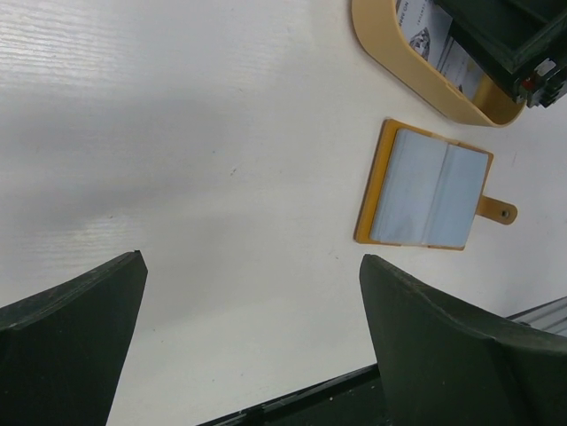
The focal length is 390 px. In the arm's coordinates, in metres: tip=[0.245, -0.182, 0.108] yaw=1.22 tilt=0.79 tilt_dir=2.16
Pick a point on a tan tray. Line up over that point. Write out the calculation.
Tan tray: at (374, 19)
Spot straight below the gripper: (174, 205)
Error right in the image ≈ 0.129 m
Error up in the image ≈ 0.111 m
Image right, in the arm's axes = (cos(yaw), sin(yaw)) = (cos(1.22), sin(1.22)) = (0.344, 0.939)
Image up, in the arm's axes = (-sin(yaw), cos(yaw)) = (-0.939, 0.344)
Move = error right * image right + error up * image up = 0.129 * (0.344, 0.939) + 0.111 * (-0.939, 0.344) = (-0.060, 0.159) m
New position = tip + move = (0.245, -0.182) + (-0.060, 0.159) = (0.185, -0.023) m
Length of the move = sqrt((-0.060)^2 + 0.159^2) = 0.170 m
Lined up before moving (within 0.02 m)? 0.170 >= 0.02, so no
